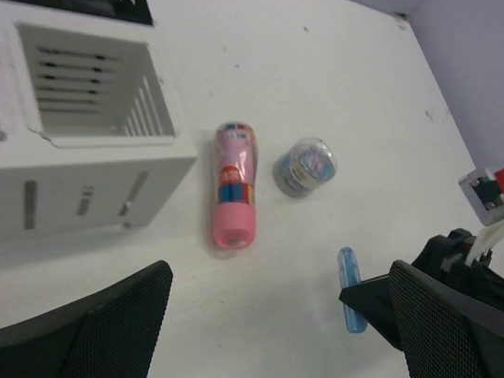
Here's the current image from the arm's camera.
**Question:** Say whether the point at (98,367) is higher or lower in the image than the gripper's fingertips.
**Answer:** The point at (98,367) is lower in the image.

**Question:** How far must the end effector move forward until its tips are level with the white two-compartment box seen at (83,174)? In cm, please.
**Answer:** Still 8.1 cm.

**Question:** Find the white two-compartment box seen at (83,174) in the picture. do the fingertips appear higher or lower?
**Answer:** In the picture, the fingertips appear lower than the white two-compartment box seen at (83,174).

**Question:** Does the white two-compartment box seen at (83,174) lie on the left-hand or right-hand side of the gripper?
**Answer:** The answer is left.

